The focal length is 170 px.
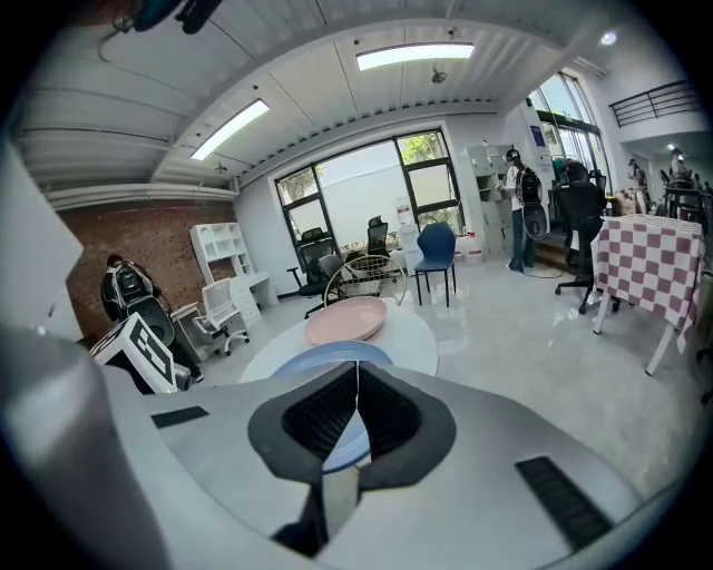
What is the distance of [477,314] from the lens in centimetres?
133.0

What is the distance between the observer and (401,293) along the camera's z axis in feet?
7.301

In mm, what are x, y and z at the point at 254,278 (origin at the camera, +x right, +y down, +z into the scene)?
(-1946, 4, 2862)

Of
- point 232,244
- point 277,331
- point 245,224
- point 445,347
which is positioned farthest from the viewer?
point 245,224

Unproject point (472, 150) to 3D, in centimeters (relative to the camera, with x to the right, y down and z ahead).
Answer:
(170.1, -191.2, 187.5)

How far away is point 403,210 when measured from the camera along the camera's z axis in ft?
8.126

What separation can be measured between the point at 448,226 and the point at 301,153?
2.818 m

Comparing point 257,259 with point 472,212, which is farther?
point 257,259

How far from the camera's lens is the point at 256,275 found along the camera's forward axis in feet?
9.706

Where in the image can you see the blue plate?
(331, 360)

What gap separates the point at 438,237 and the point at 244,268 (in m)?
3.516

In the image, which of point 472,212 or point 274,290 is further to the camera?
point 274,290

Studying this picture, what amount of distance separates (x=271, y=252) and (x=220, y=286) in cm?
171.5

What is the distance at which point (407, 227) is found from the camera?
246.8 centimetres

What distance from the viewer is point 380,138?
2574 millimetres

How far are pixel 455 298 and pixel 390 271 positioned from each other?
1.208 m

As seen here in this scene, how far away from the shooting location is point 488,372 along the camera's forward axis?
0.798m

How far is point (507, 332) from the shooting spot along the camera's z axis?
3.285 feet
